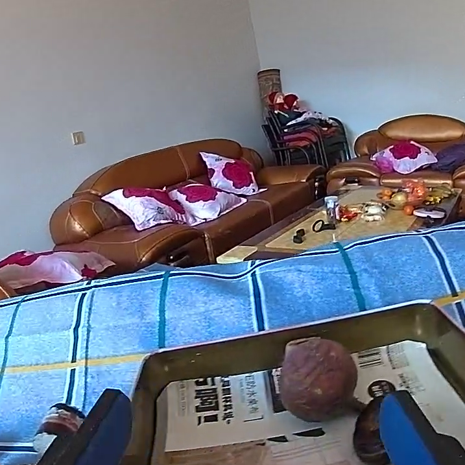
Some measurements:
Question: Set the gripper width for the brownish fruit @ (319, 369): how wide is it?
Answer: Maybe 0.043 m.

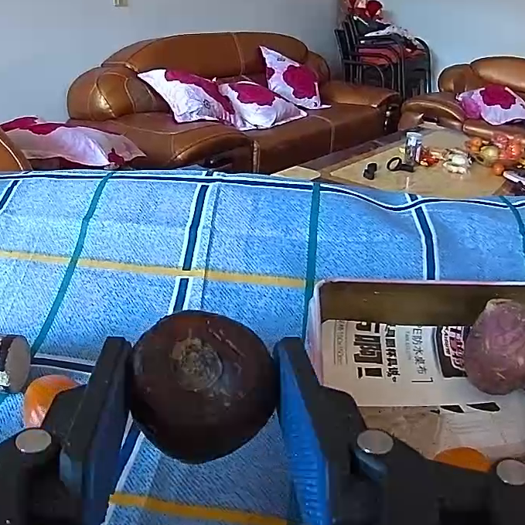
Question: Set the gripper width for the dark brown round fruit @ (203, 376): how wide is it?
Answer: Maybe 0.035 m.

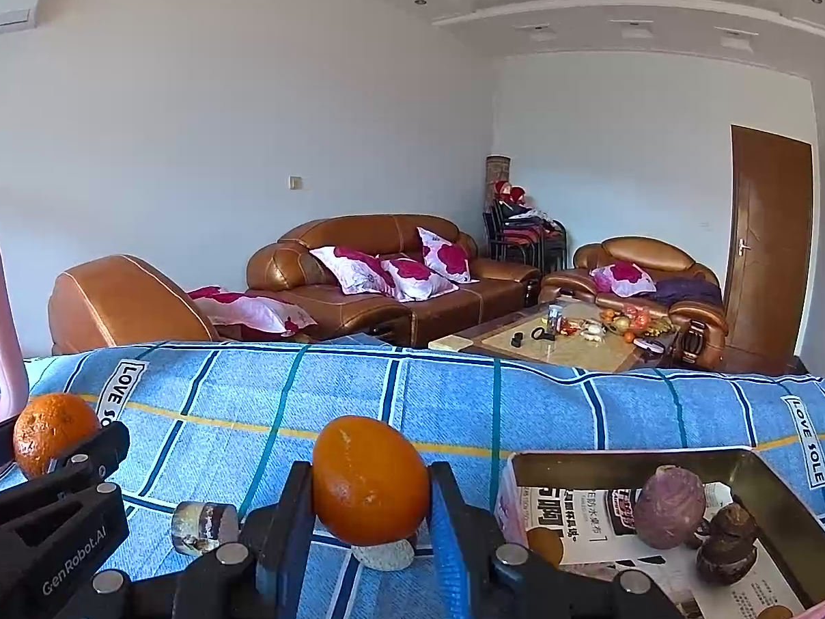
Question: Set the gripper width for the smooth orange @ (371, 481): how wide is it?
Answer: Maybe 0.030 m.

